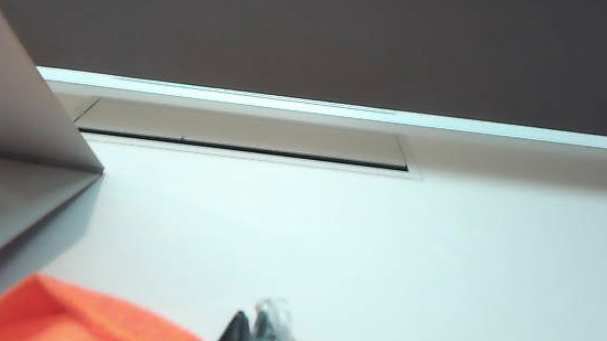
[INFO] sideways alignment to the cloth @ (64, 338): left by 10.0 centimeters
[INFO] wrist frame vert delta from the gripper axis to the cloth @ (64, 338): down by 12.1 centimeters
